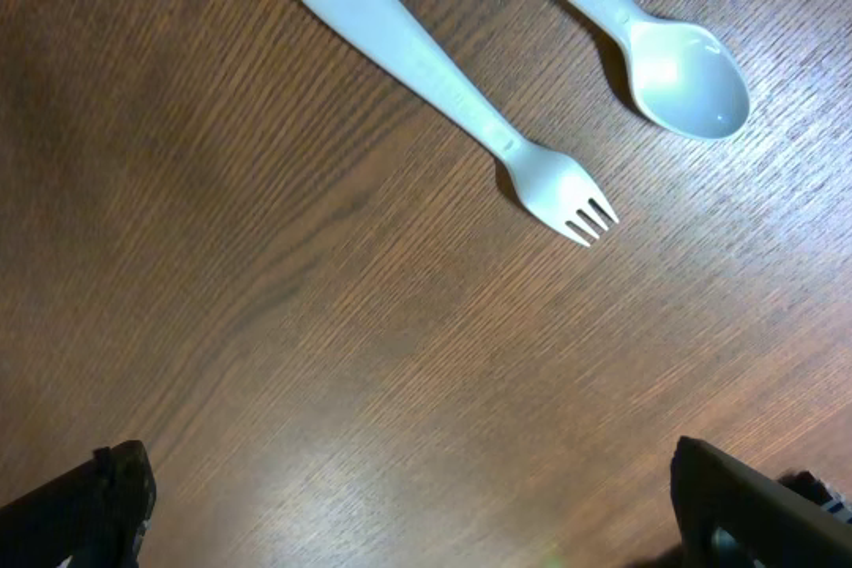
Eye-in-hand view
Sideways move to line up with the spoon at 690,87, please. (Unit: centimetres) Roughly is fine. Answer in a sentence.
The arm's lateral step to align the jaws with the spoon at 690,87 is 11 cm right.

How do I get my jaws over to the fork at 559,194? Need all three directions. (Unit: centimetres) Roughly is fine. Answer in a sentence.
I can touch the fork at 559,194 with my fingertips by moving 6 cm right, 2 cm up and 13 cm forward.

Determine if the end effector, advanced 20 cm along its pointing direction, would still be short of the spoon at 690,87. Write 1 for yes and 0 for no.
0

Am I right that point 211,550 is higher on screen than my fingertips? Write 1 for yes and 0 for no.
0.

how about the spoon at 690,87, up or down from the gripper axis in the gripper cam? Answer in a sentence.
Judging by the wrist camera, the tool tip reaches alignment with the spoon at 690,87 by moving up.

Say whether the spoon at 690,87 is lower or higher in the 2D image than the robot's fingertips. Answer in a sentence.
In the 2D image, the spoon at 690,87 appears higher than the robot's fingertips.

